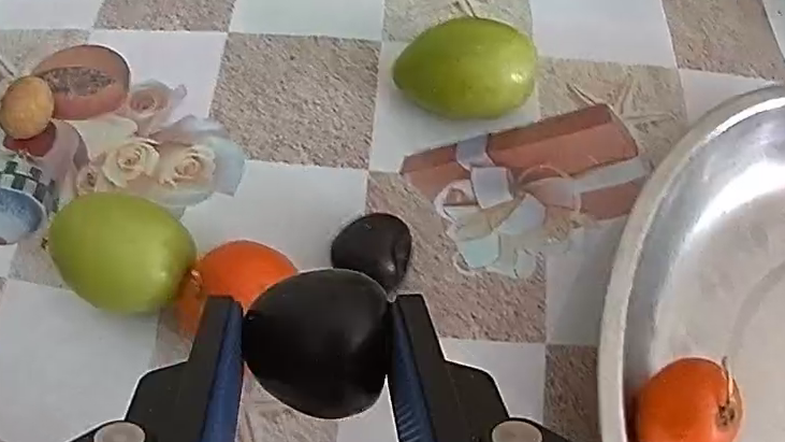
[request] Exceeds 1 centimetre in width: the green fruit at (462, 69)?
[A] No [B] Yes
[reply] [B] Yes
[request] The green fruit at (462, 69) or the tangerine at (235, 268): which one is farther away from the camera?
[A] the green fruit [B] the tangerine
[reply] [A] the green fruit
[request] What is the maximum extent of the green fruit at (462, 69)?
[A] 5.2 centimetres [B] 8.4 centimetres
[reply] [A] 5.2 centimetres
